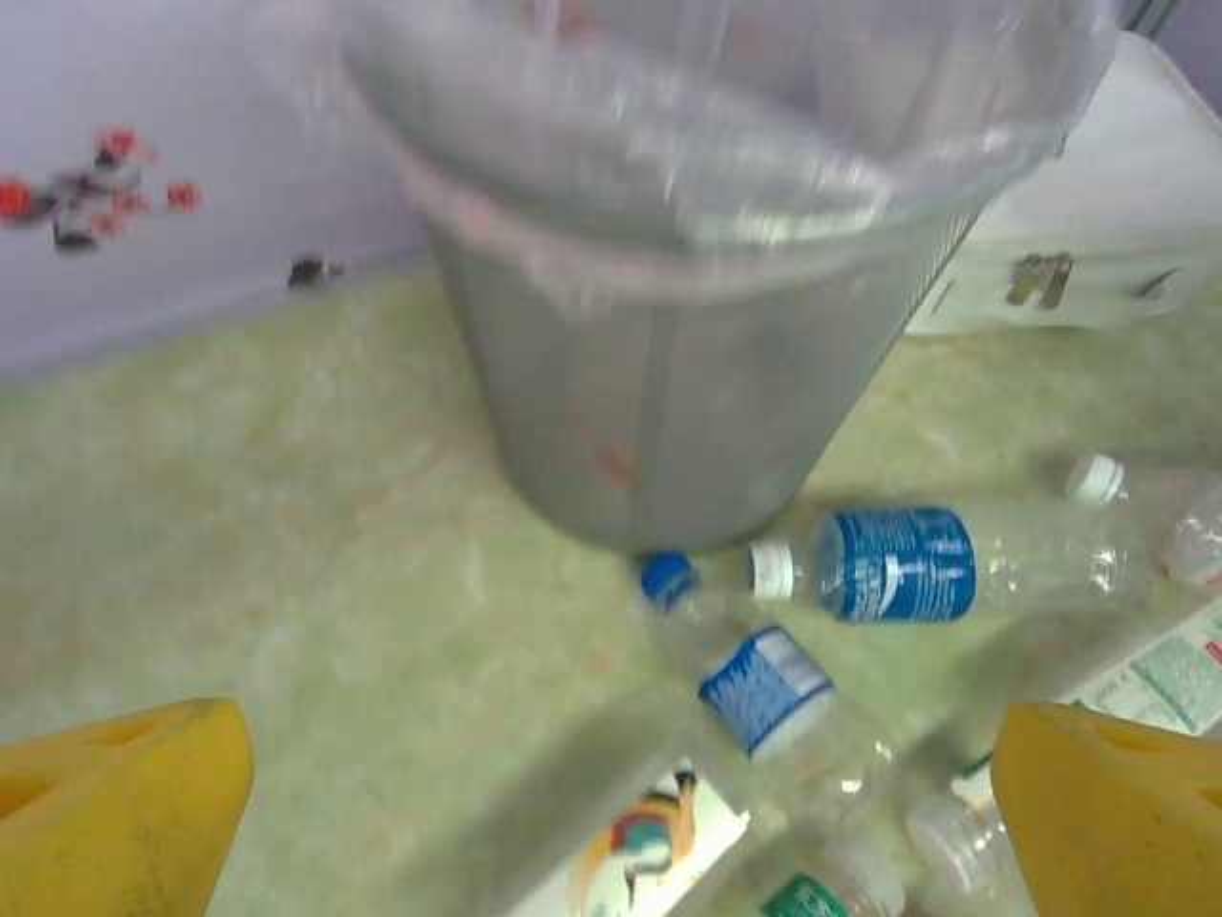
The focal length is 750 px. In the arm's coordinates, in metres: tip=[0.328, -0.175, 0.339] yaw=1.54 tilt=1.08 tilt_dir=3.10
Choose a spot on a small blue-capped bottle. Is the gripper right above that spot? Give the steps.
Small blue-capped bottle: pixel (764, 688)
Going straight down, the gripper lands at: (602, 859)
Offset right in the image ≈ 0.076 m
Offset up in the image ≈ 0.074 m
Image right, in the arm's axes = (cos(yaw), sin(yaw)) = (cos(1.54), sin(1.54)) = (0.031, 1.000)
Image up, in the arm's axes = (-sin(yaw), cos(yaw)) = (-1.000, 0.031)
Move = offset right · image right + offset up · image up = 0.076 · (0.031, 1.000) + 0.074 · (-1.000, 0.031) = (-0.072, 0.078) m
Target = tip + move = (0.328, -0.175) + (-0.072, 0.078) = (0.256, -0.097) m
Length of the move = √((-0.072)² + 0.078²) = 0.106 m
Lined up (within 0.02 m)? 0.106 ≥ 0.02, so no
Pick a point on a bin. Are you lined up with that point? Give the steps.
Bin: pixel (650, 421)
Going straight down, the gripper lands at: (602, 859)
Offset right in the image ≈ 0.014 m
Offset up in the image ≈ 0.147 m
Image right, in the arm's axes = (cos(yaw), sin(yaw)) = (cos(1.54), sin(1.54)) = (0.031, 1.000)
Image up, in the arm's axes = (-sin(yaw), cos(yaw)) = (-1.000, 0.031)
Move = offset right · image right + offset up · image up = 0.014 · (0.031, 1.000) + 0.147 · (-1.000, 0.031) = (-0.147, 0.019) m
Target = tip + move = (0.328, -0.175) + (-0.147, 0.019) = (0.181, -0.156) m
Length of the move = √((-0.147)² + 0.019²) = 0.148 m
Lined up (within 0.02 m)? 0.148 ≥ 0.02, so no
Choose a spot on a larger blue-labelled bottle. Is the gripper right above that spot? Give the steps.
Larger blue-labelled bottle: pixel (898, 564)
Going straight down, the gripper lands at: (602, 859)
Offset right in the image ≈ 0.149 m
Offset up in the image ≈ 0.138 m
Image right, in the arm's axes = (cos(yaw), sin(yaw)) = (cos(1.54), sin(1.54)) = (0.031, 1.000)
Image up, in the arm's axes = (-sin(yaw), cos(yaw)) = (-1.000, 0.031)
Move = offset right · image right + offset up · image up = 0.149 · (0.031, 1.000) + 0.138 · (-1.000, 0.031) = (-0.133, 0.153) m
Target = tip + move = (0.328, -0.175) + (-0.133, 0.153) = (0.195, -0.022) m
Length of the move = √((-0.133)² + 0.153²) = 0.203 m
Lined up (within 0.02 m)? 0.203 ≥ 0.02, so no
